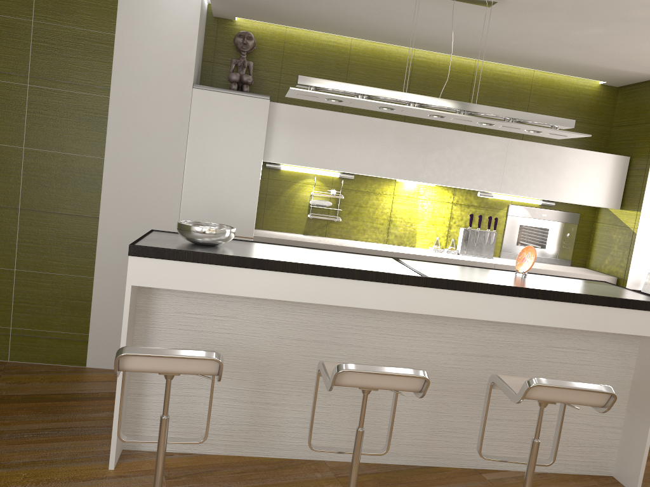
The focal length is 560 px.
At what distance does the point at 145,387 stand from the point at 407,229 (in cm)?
256

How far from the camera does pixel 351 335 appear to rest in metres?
3.09

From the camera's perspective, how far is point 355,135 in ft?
13.9

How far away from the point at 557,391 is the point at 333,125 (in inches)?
99.2

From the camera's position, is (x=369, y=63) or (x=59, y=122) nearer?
(x=59, y=122)

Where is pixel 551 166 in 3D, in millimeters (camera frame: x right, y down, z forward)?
(1799, -613, 4476)

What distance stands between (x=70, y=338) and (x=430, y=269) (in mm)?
2587

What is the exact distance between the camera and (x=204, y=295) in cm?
294

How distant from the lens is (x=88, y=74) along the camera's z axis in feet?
12.4

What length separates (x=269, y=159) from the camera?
4157mm

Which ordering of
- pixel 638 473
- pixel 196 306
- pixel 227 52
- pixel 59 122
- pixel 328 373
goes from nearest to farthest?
pixel 328 373 → pixel 196 306 → pixel 638 473 → pixel 59 122 → pixel 227 52

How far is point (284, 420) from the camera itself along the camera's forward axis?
3100 mm

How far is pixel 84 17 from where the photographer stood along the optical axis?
12.2ft

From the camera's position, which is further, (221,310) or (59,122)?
(59,122)

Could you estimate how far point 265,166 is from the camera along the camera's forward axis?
4488mm

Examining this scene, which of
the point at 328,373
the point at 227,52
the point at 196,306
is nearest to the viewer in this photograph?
the point at 328,373

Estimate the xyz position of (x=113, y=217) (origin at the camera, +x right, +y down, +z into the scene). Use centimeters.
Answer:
(-148, -18, 393)

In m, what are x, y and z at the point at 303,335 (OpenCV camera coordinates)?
(-0.12, 0.50, 3.05)

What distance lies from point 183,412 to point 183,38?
2.45m

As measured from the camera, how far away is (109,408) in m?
3.45

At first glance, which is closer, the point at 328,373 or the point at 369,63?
the point at 328,373

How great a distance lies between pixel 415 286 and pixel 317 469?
44.8 inches

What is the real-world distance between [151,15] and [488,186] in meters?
2.76
